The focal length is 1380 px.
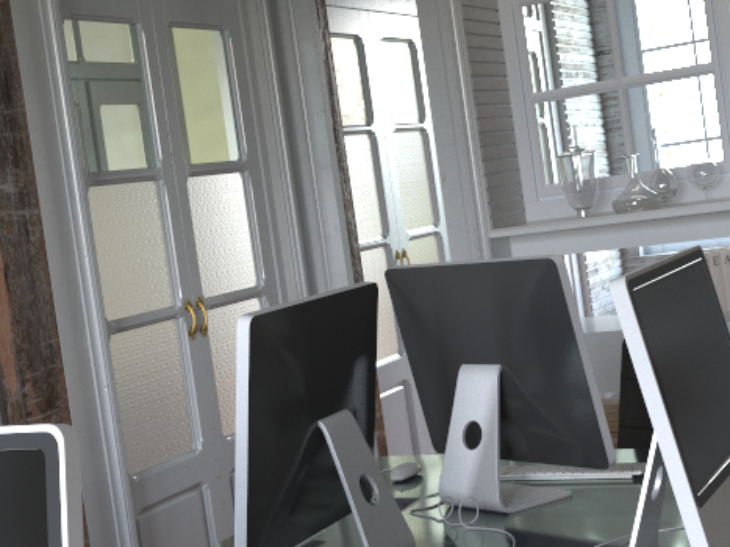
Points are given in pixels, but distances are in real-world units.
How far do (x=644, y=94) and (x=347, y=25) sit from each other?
4.08 ft

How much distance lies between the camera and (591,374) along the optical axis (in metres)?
2.63

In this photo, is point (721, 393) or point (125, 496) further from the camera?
point (125, 496)

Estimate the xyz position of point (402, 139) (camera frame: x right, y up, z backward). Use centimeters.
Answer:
(15, 54, -568)

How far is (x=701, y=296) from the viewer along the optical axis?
2.26 meters

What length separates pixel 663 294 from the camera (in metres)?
2.07

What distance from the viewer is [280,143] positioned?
4592mm

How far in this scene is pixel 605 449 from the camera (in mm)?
2644

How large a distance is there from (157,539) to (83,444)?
49 centimetres

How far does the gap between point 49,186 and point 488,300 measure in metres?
1.32

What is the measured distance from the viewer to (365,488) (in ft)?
8.45

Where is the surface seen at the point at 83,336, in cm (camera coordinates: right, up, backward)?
(-73, -17, -355)

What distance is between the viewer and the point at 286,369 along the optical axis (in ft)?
7.34

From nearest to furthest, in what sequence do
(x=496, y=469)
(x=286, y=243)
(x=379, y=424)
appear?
(x=496, y=469) < (x=286, y=243) < (x=379, y=424)

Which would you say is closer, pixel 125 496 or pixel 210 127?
pixel 125 496

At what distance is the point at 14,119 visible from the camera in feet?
11.1

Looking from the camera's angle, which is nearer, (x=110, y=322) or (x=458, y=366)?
(x=458, y=366)

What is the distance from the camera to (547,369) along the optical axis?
267cm

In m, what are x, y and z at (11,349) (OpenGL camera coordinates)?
(-0.86, -0.18, -3.30)

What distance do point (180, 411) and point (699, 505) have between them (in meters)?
2.32

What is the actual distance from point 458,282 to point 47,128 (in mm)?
1289

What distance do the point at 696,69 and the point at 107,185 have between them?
6.26ft

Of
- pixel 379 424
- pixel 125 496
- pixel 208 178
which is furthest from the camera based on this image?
pixel 379 424
